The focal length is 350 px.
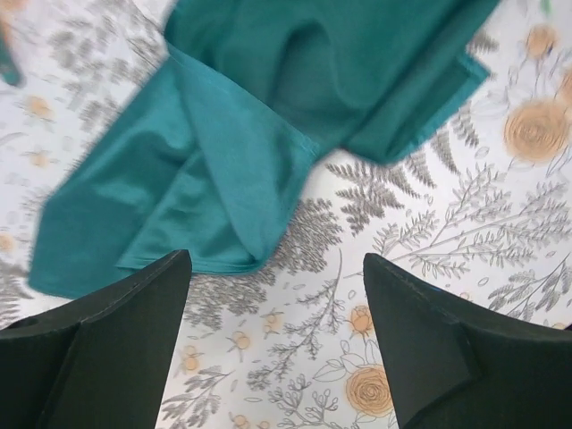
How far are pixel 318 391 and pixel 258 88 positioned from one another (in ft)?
0.734

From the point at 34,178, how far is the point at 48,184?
0.013m

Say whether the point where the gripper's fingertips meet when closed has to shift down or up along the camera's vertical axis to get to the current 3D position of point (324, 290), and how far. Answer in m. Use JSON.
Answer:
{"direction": "down", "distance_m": 0.036}

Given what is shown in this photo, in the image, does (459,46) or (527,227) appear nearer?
(459,46)

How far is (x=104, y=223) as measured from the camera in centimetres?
25.6

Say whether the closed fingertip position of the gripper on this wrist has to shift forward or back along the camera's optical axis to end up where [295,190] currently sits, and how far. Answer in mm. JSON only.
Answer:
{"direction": "forward", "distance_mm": 83}

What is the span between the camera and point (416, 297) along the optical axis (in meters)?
0.094

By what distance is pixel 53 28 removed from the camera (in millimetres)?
265

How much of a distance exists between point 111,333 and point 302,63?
19.0 centimetres

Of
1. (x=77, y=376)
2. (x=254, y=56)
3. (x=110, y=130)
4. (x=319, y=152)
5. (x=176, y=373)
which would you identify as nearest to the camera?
(x=77, y=376)

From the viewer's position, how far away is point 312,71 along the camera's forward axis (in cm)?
21.6

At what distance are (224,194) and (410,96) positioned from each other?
0.439ft

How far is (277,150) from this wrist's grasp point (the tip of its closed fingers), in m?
0.099

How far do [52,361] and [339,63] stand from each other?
0.206 metres

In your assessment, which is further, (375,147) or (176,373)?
(176,373)

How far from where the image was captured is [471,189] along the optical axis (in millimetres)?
239

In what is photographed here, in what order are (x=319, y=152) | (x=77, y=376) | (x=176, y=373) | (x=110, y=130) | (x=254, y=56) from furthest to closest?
(x=176, y=373) → (x=110, y=130) → (x=319, y=152) → (x=254, y=56) → (x=77, y=376)

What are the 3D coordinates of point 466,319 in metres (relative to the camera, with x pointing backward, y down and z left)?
(-0.077, 0.023, -0.042)

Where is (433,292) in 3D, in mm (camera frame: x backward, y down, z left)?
(-97, 21, -43)

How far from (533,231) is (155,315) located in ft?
0.816

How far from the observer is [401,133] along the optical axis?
0.232m

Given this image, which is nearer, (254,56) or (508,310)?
(254,56)

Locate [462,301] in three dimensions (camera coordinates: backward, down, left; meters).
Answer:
(-0.092, 0.022, -0.049)

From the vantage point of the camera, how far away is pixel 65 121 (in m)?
0.271

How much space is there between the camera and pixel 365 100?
0.716 ft

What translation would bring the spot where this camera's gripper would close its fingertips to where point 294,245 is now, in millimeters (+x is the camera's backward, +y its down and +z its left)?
(-109, 2, -13)

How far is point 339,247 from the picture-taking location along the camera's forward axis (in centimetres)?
25.5
